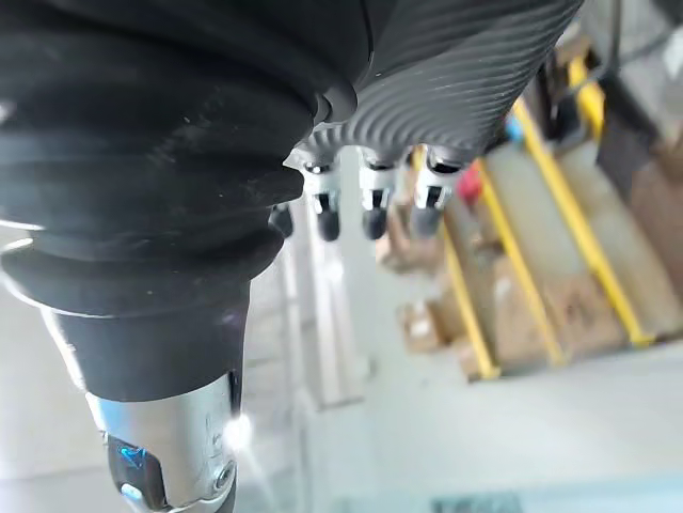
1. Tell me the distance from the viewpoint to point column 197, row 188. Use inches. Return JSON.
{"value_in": 2.4}
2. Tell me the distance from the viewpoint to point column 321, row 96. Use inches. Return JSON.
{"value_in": 2.9}
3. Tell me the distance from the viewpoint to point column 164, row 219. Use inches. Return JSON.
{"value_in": 2.3}
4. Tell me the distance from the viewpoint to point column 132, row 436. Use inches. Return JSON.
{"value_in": 6.1}
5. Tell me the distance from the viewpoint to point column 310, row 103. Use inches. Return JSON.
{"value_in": 2.8}
